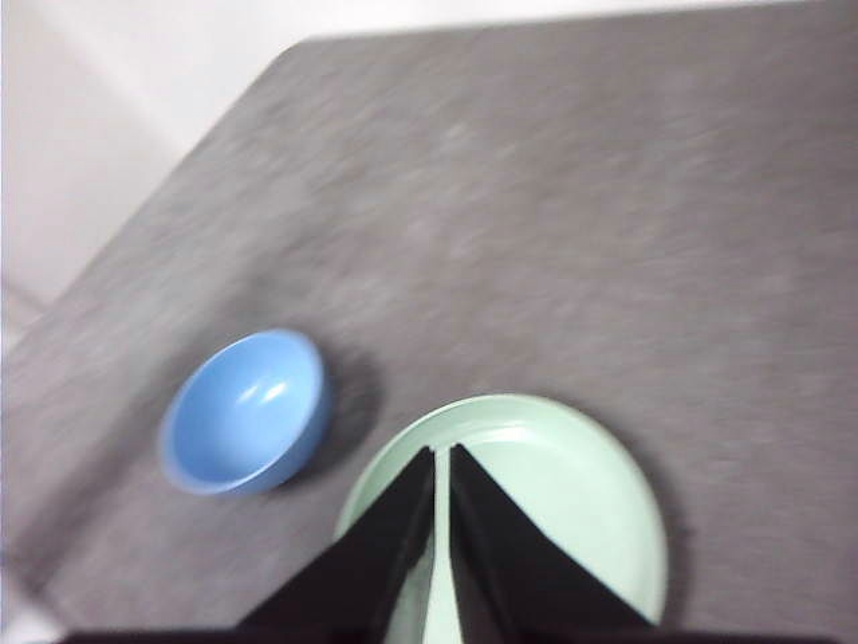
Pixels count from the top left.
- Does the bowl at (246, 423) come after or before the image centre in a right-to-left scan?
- after
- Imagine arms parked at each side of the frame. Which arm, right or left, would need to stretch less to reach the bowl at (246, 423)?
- left
